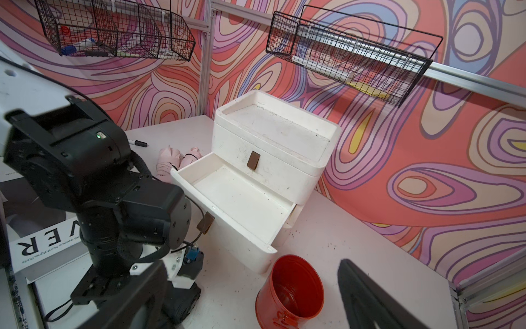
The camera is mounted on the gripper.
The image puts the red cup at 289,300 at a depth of 0.391 m.
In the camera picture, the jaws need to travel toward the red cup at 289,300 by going down.
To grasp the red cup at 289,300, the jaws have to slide right.
